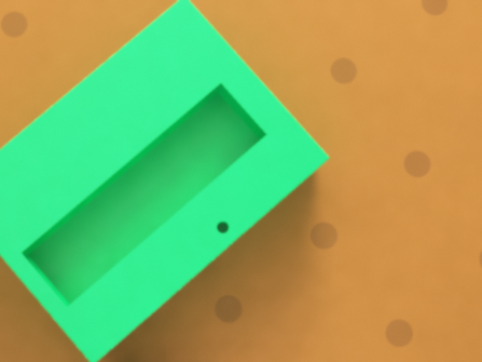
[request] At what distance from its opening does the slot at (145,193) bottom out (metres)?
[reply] Around 0.018 m
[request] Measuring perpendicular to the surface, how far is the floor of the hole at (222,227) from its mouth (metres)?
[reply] Around 0.008 m
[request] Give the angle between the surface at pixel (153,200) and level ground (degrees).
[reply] Around 0 degrees
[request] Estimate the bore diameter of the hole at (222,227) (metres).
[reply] Around 0.005 m
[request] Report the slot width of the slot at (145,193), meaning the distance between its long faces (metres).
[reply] Around 0.030 m
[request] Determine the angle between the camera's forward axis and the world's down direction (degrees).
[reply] Around 9 degrees
